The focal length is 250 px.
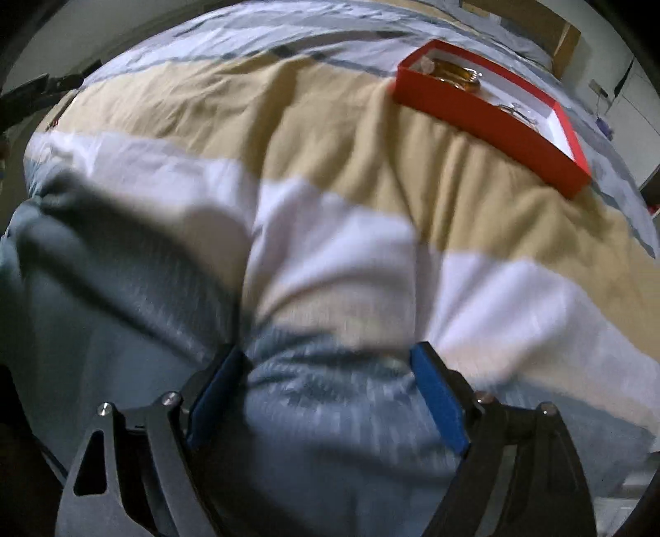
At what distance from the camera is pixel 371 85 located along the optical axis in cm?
18.8

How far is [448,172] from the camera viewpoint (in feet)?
0.470

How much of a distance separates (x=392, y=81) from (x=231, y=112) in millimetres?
154

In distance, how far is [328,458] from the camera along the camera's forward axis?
76mm

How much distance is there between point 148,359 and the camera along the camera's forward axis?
0.092 m

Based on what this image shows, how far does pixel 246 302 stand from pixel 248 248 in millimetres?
26

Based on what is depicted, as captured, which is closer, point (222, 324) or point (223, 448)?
point (223, 448)

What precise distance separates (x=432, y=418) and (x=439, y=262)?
73mm

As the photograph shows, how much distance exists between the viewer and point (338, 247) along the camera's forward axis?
11.0 cm

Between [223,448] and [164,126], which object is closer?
[223,448]

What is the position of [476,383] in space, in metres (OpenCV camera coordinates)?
(0.066, 0.046, 0.090)

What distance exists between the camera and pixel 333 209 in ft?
0.417

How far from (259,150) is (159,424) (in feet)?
0.514

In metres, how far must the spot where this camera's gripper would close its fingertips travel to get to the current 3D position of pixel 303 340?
0.037

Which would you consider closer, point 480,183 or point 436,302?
point 436,302

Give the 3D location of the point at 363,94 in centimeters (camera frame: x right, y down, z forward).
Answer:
(3.3, -16.3, 18.1)

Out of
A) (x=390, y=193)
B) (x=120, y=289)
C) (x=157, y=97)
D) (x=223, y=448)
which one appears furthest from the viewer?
(x=157, y=97)

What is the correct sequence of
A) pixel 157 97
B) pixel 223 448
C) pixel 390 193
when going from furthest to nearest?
pixel 157 97 > pixel 390 193 > pixel 223 448

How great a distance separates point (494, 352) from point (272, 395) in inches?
3.93

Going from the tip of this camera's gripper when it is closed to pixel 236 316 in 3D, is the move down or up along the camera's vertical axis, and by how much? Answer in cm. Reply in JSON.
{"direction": "up", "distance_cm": 2.0}

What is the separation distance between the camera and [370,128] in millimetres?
153

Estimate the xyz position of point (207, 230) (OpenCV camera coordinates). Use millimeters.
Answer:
(-55, -22, 107)

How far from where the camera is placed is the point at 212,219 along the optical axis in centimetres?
10.9

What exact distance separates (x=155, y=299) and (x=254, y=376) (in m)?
0.059

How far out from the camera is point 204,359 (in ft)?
0.308

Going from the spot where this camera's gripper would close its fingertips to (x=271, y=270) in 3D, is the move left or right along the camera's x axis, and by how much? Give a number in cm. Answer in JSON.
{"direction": "left", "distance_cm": 2.5}

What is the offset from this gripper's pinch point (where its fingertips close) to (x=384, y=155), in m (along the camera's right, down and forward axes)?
(0.036, -0.114, 0.015)
